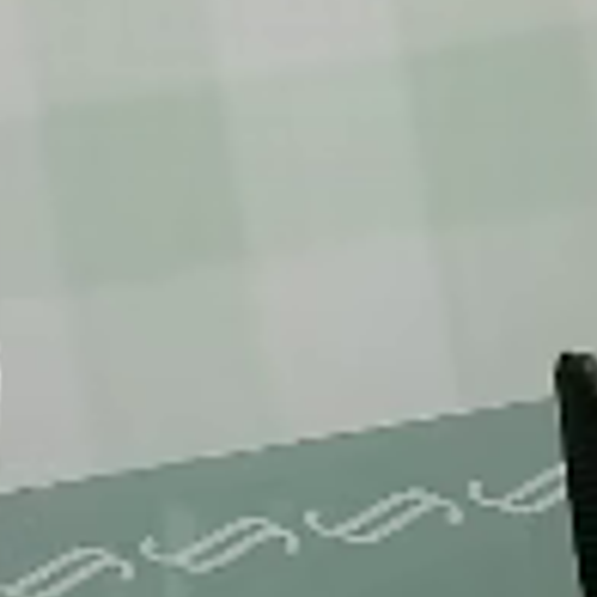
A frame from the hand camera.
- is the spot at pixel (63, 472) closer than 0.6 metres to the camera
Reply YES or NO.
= YES.
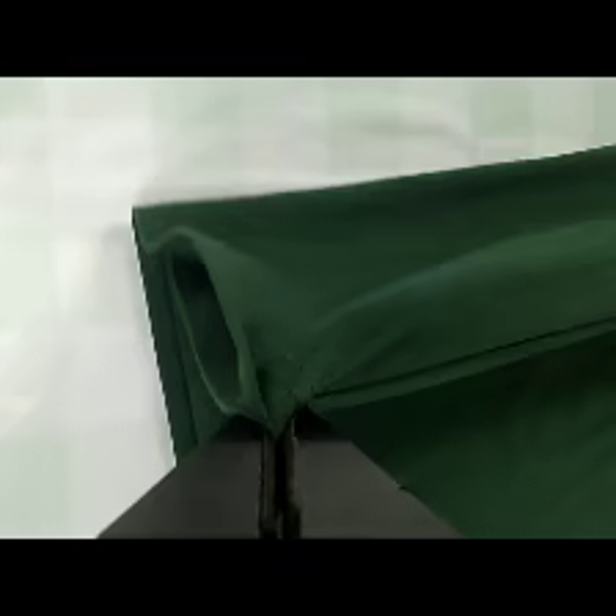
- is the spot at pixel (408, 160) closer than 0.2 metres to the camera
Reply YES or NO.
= NO.
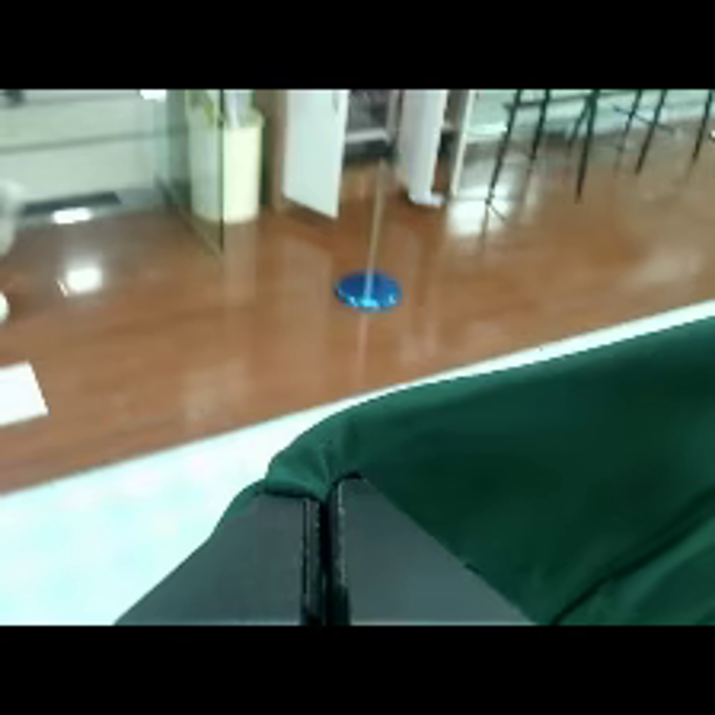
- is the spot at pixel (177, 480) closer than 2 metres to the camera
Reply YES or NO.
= YES.
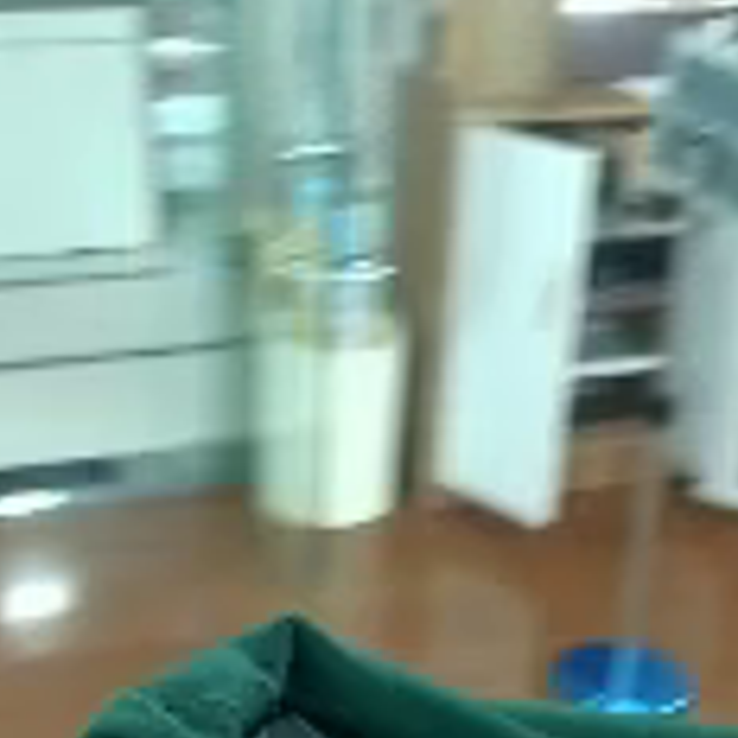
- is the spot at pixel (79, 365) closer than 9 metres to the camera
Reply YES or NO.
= YES.
